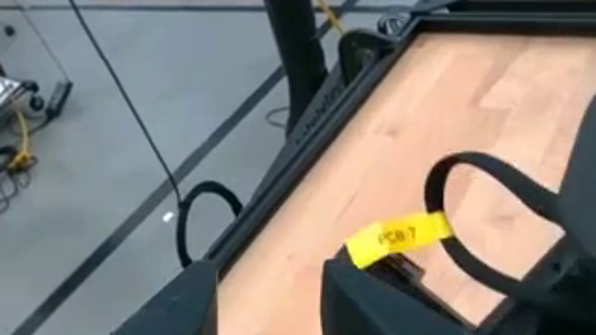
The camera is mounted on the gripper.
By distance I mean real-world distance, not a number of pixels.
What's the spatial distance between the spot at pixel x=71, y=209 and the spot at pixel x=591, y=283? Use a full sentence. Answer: The actual distance between the spot at pixel x=71, y=209 and the spot at pixel x=591, y=283 is close to 2.18 meters.
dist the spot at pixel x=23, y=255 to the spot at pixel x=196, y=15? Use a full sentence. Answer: Measured point to point, the spot at pixel x=23, y=255 and the spot at pixel x=196, y=15 are 1.91 meters apart.
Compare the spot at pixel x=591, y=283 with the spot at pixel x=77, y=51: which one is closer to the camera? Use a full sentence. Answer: Measured from the camera, the closer of the spot at pixel x=591, y=283 and the spot at pixel x=77, y=51 is the spot at pixel x=591, y=283.
